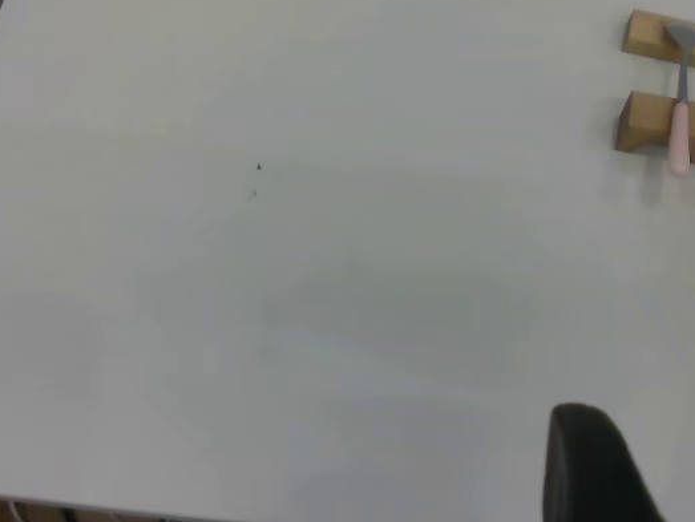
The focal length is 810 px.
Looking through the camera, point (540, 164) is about 21.7in away.
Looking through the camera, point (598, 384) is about 18.9in away.
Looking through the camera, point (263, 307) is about 19.9in away.
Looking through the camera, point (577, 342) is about 19.4in away.
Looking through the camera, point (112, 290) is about 20.2in away.
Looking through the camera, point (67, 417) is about 18.7in away.
